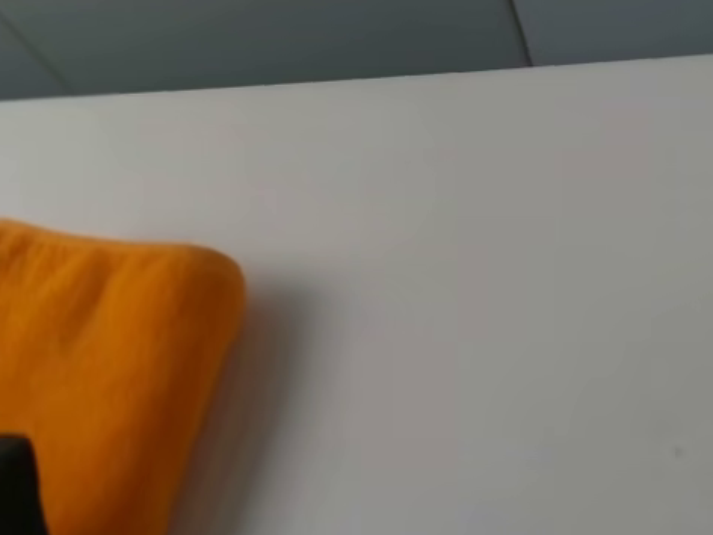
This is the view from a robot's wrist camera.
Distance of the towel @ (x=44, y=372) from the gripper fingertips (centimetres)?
34.5 cm.
